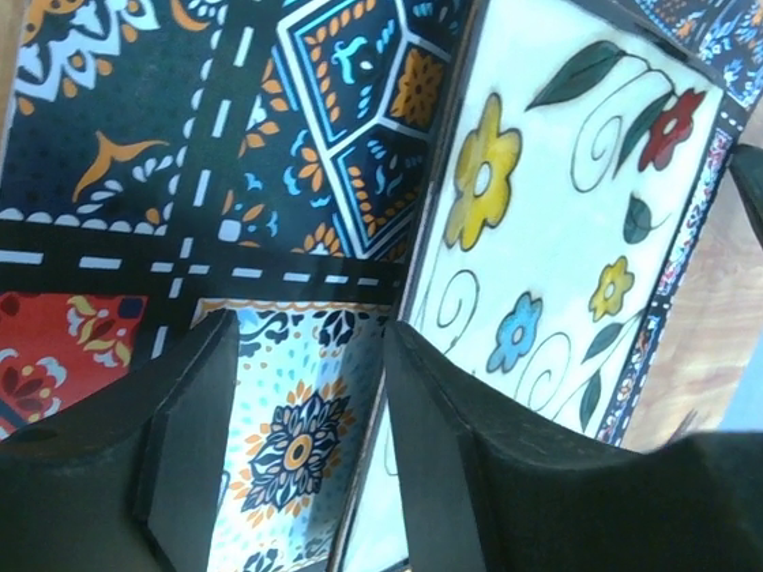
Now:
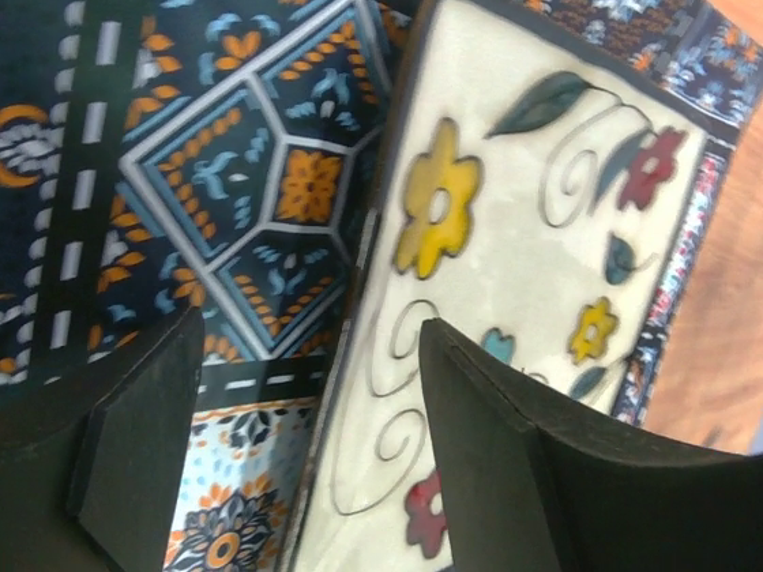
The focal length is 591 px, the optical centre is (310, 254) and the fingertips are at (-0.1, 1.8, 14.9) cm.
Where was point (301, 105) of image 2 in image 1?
[424, 5]
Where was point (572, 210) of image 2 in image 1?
[599, 174]
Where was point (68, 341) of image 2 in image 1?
[206, 201]
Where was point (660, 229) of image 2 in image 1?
[676, 189]
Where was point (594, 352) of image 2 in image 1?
[612, 309]
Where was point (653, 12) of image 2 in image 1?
out of view
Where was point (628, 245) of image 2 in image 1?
[647, 206]
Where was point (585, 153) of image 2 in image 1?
[613, 118]
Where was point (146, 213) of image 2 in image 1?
[289, 83]
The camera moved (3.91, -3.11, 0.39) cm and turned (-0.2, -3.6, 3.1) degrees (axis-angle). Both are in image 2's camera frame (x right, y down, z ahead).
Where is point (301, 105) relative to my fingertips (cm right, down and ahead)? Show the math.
Match in image 1: (424, 5)
Lens distortion: small
With the camera's turn undone = (424, 5) rotated by (0.2, 3.6, -3.1) degrees = (449, -8)
Parallax in x = 449 - 301 = 148 px
Pixels from centre = 449 - 310 = 139 px
Depth = (focal length * move right - pixels from centre * move ahead) / parallax = (591 * 3.91 - 139 * 0.39) / 148 = (2310.81 - 54.21) / 148 = 2256.6 / 148 = 15.2 cm
Right of the camera = (x - centre x) * depth / focal length = (301 - 310) * 15.2 / 591 = -0.2 cm
Down from the camera = (y - centre y) * depth / focal length = (105 - 254) * 15.2 / 591 = -3.8 cm
Offset = (right, down, depth) - fingertips = (-0.2, -3.8, 15.2) - (-0.1, 1.8, 14.9) = (-0.1, -5.6, 0.3) cm
Between the fingers? no
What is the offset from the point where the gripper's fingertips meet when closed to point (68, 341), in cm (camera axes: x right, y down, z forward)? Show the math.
Match in image 1: (206, 201)
Lens distortion: small
With the camera's turn undone = (206, 201) rotated by (0.2, 3.6, -3.1) degrees = (241, 204)
Parallax in x = 241 - 68 = 173 px
Pixels from centre = 241 - 310 = -69 px
Depth = (focal length * move right - pixels from centre * move ahead) / parallax = (591 * 3.91 - (-69) * 0.39) / 173 = (2310.81 - (-26.91)) / 173 = 2337.72 / 173 = 13.5 cm
Right of the camera = (x - centre x) * depth / focal length = (68 - 310) * 13.5 / 591 = -5.5 cm
Down from the camera = (y - centre y) * depth / focal length = (341 - 254) * 13.5 / 591 = 2.0 cm
Offset = (right, down, depth) - fingertips = (-5.5, 2.0, 13.5) - (-0.1, 1.8, 14.9) = (-5.4, 0.2, -1.4) cm
Between the fingers? no
